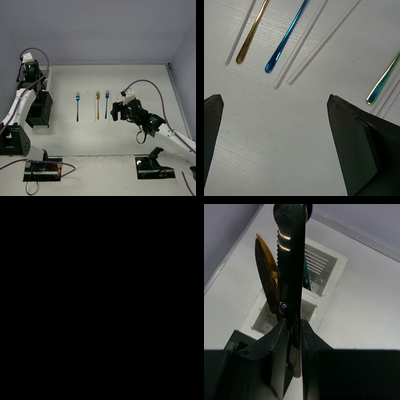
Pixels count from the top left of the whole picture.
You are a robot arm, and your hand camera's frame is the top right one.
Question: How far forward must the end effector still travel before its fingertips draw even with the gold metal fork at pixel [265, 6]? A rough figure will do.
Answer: 21cm

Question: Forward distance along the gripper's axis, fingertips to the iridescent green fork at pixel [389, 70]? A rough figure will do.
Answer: 10cm

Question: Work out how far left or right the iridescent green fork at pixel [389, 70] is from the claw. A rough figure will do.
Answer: Right by 16cm

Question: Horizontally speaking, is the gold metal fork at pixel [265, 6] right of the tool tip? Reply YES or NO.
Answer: NO

